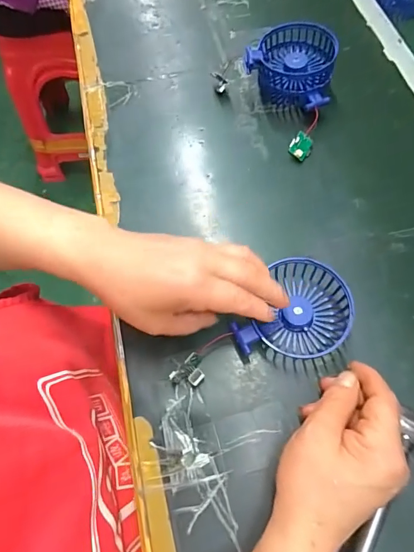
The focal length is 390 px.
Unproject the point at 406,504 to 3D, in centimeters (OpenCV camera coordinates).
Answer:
(15.5, 17.7, 30.7)

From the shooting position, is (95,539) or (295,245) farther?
(295,245)

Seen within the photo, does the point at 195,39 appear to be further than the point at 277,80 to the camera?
Yes

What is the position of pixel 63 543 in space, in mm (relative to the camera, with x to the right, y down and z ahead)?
(-81, 151, 231)

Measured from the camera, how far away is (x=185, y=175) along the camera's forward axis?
427 millimetres

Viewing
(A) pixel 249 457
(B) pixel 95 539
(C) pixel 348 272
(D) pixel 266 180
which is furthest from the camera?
(D) pixel 266 180

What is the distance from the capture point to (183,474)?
0.32m

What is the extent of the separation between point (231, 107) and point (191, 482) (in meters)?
0.40

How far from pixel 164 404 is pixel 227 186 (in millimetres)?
234

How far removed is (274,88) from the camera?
1.449ft

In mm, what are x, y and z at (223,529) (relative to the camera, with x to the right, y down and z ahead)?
(13, 191, 305)

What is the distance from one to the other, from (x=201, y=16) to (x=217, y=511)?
590 millimetres

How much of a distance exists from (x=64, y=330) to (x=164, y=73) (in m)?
0.34

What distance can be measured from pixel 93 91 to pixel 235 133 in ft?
0.64

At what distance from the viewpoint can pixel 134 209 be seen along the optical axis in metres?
0.42

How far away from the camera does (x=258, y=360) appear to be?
0.35m

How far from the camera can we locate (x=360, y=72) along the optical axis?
48.3cm

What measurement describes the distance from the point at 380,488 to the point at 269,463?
0.10 metres

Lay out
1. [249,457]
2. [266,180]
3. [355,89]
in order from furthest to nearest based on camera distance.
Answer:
[355,89], [266,180], [249,457]

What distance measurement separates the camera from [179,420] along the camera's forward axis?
13.30 inches

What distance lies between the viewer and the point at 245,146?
444mm

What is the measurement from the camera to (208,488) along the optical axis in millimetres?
316

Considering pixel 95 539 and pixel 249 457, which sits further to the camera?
pixel 249 457
